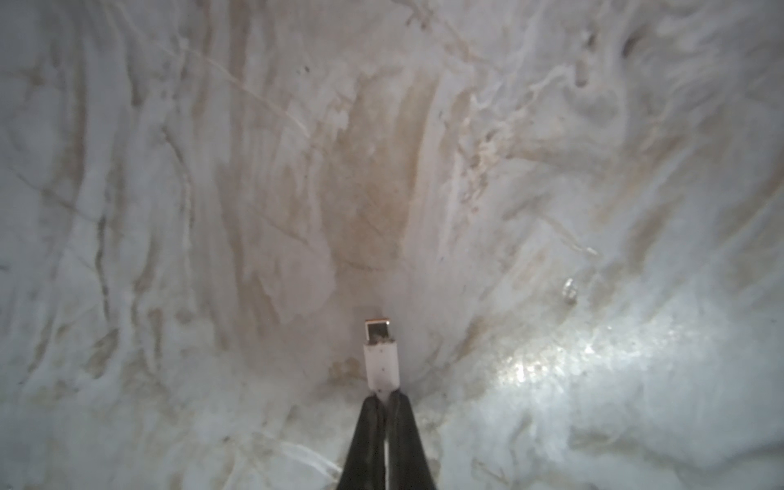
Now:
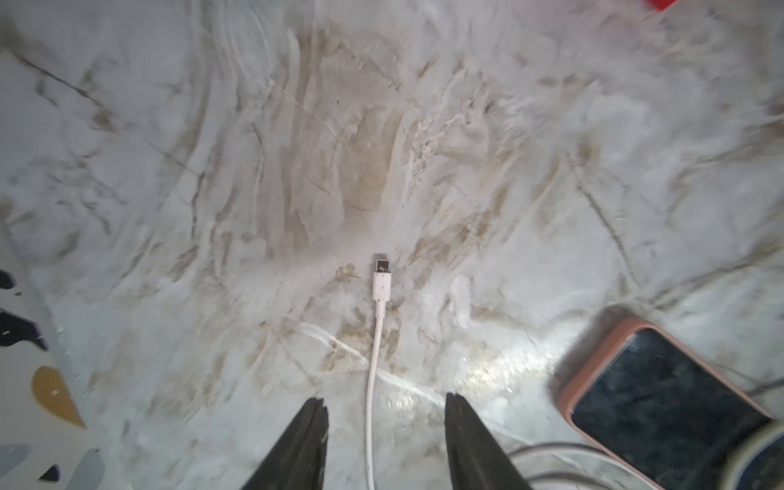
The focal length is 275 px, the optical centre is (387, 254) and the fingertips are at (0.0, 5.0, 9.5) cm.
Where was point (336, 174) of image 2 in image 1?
[316, 208]
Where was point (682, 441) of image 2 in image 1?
out of view
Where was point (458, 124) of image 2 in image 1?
[559, 89]
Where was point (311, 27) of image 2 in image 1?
out of view
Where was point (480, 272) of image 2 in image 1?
[592, 375]
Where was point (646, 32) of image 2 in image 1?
out of view
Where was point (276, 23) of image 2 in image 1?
out of view
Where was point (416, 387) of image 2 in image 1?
out of view
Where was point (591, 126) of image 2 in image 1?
out of view
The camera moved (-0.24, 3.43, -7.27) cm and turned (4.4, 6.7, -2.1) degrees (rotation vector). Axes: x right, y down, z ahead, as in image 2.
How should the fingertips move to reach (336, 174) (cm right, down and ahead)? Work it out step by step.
In image 1: (316, 208)
Lens distortion: small
Corrected for the turn = (316, 208) rotated by (-4.4, -6.7, 2.1) degrees = (283, 225)
Parallax in x = 283 - 336 = -53 px
Pixels from centre = 283 - 387 = -104 px
Depth = (focal length · move right - pixels from centre · move ahead) / parallax = (275 · (-0.24) - (-104) · (-7.27)) / (-53) = (-66 - 756.08) / (-53) = -822.08 / (-53) = 15.5 cm
Right of the camera ≈ -2.8 cm
Down from the camera ≈ -4.3 cm
From the fingertips = (right, down, depth) - fingertips = (-2.8, -4.3, 15.5) - (0.0, 5.0, 9.5) = (-2.8, -9.3, 6.0) cm
Would the fingertips close on that exact spot? no
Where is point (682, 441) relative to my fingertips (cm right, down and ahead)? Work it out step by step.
In image 1: out of view, so can't triangulate
Depth by eye ≈ 16.6 cm
Right of the camera ≈ 17.9 cm
Down from the camera ≈ 10.5 cm
From the fingertips = (right, down, depth) - fingertips = (17.9, 10.5, 16.6) - (0.0, 5.0, 9.5) = (17.9, 5.5, 7.1) cm
Would the fingertips close on that exact spot? no
